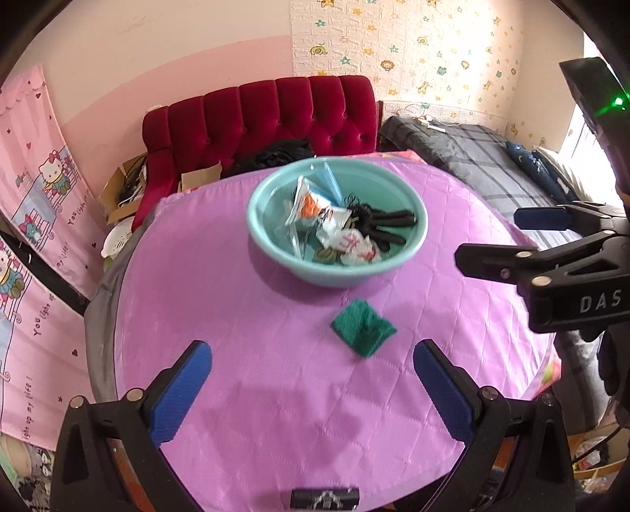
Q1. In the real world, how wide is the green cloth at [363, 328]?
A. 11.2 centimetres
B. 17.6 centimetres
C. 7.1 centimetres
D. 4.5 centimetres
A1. C

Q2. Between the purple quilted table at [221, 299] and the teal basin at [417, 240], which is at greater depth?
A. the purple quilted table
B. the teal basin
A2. A

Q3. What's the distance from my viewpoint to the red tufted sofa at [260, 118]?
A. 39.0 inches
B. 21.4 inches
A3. A

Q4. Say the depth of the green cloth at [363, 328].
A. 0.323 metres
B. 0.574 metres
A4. A

